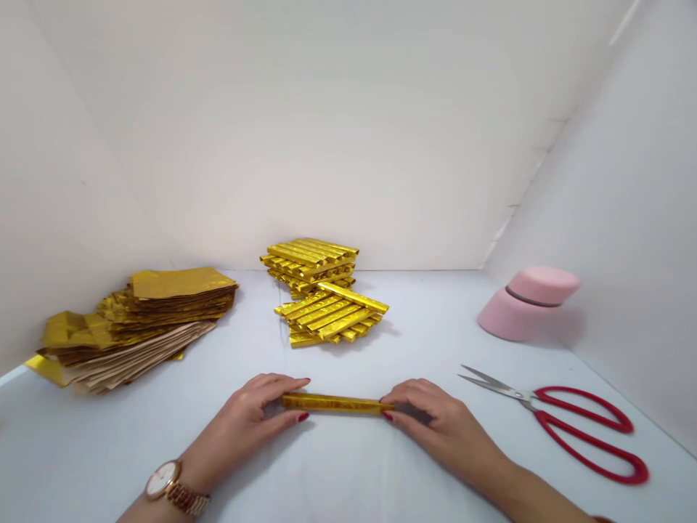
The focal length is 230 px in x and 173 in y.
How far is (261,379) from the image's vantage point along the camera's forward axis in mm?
262

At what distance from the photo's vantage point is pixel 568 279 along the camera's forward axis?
368 millimetres

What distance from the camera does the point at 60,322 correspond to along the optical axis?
10.80 inches

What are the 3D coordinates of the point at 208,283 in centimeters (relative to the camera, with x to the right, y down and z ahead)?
(-29.0, 6.0, 42.6)

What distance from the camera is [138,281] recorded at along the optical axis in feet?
1.244

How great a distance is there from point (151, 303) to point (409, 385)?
0.415 meters

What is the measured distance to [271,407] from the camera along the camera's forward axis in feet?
0.874

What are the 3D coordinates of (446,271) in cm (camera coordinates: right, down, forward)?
(25.4, 3.5, 66.1)

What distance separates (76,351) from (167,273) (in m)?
0.242

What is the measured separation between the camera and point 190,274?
0.452 meters

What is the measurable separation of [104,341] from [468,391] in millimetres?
529

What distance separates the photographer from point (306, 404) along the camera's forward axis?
27.1 centimetres

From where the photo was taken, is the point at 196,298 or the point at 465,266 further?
the point at 465,266

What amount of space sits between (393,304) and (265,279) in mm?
309

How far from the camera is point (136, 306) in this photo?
0.322 m

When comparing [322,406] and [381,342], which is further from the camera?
[381,342]

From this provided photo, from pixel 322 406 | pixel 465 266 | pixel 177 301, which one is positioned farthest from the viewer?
pixel 465 266

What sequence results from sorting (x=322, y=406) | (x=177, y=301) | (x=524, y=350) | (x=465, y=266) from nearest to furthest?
(x=322, y=406)
(x=177, y=301)
(x=524, y=350)
(x=465, y=266)

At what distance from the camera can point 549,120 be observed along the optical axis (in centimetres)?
49.4

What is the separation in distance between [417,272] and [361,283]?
0.542ft

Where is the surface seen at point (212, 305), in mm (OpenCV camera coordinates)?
(-261, 112, 392)

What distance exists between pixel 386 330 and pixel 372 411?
17.2cm

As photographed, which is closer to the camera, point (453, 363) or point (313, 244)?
point (453, 363)
